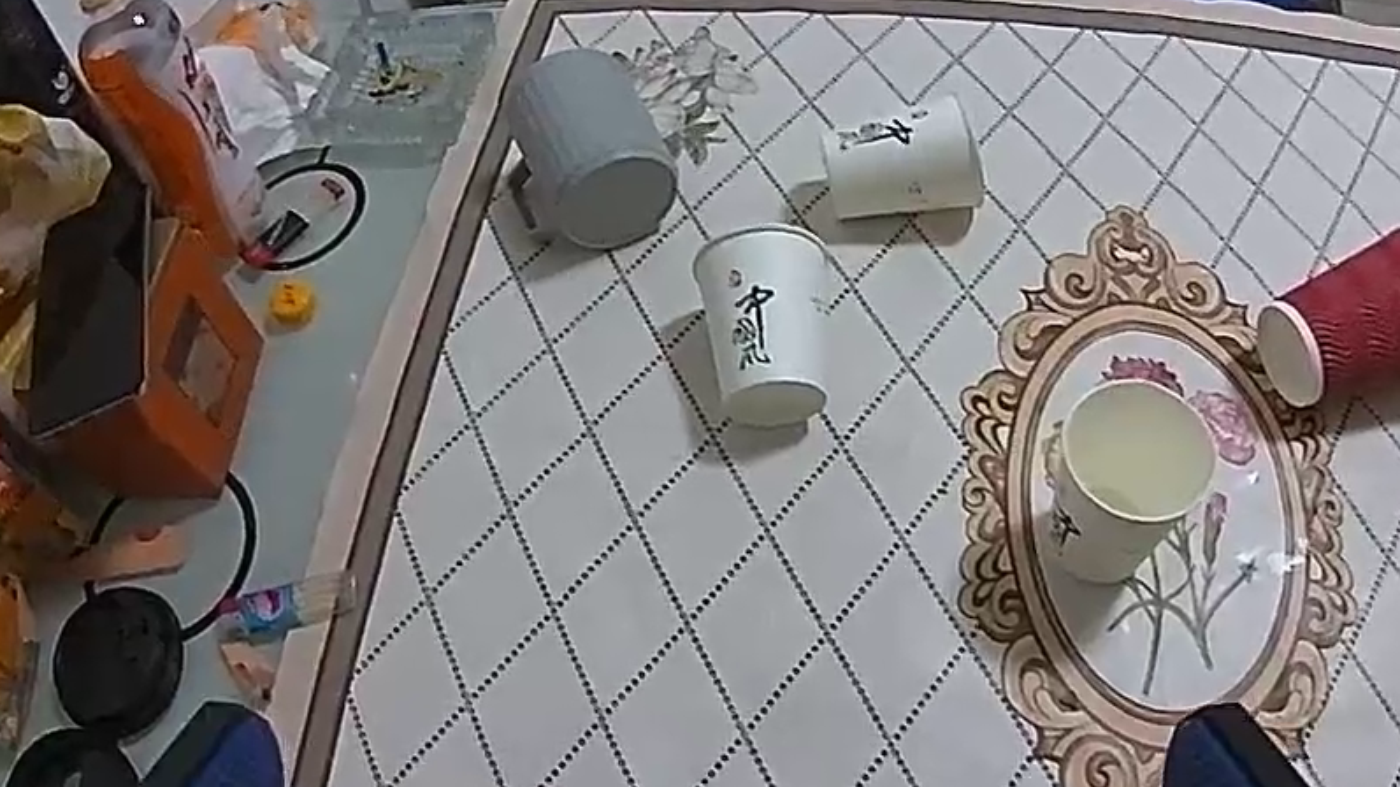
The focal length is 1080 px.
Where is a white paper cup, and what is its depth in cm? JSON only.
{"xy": [761, 278], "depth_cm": 57.4}
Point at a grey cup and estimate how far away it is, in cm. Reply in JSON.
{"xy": [596, 174], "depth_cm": 62.7}
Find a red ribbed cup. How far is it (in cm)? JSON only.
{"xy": [1386, 310], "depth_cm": 52.2}
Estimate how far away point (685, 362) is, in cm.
62.8
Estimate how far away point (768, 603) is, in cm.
54.1
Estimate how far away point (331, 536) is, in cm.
58.5
